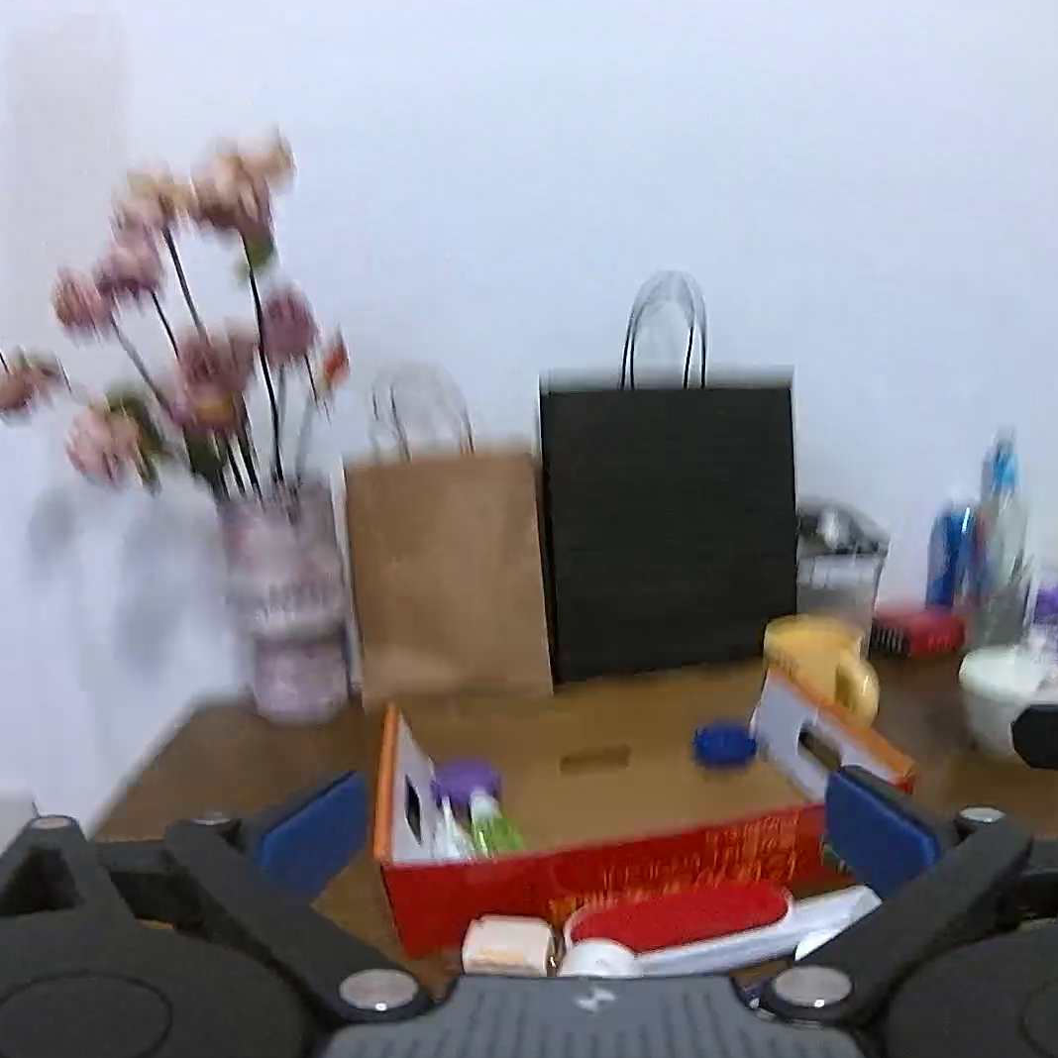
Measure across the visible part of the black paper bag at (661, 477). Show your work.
Physical span ~ 25.9 cm
Edges: (537, 482), (795, 472)
Span in pixels = sqrt((795 - 537)**2 + (482 - 472)**2) = 258 px
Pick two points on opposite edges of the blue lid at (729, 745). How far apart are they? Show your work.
Physical span ~ 5.6 cm
Edges: (691, 745), (758, 745)
Span in pixels = 758 - 691 = 67 px
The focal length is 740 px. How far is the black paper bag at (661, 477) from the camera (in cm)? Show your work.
Distance from the camera = focal length * physical span / span in pixels = 740 * 25.9 / 258 = 74.3 cm
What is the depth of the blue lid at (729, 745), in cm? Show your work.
Distance from the camera = focal length * physical span / span in pixels = 740 * 5.6 / 67 = 61.9 cm
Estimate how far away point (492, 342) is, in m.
0.766
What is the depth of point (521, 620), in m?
0.754
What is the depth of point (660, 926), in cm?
36.5
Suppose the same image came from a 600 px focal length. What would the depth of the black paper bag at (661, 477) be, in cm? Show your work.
Distance from the camera = focal length * physical span / span in pixels = 600 * 25.9 / 258 = 60.2 cm
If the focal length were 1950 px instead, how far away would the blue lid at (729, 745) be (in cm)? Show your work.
Distance from the camera = focal length * physical span / span in pixels = 1950 * 5.6 / 67 = 163.0 cm
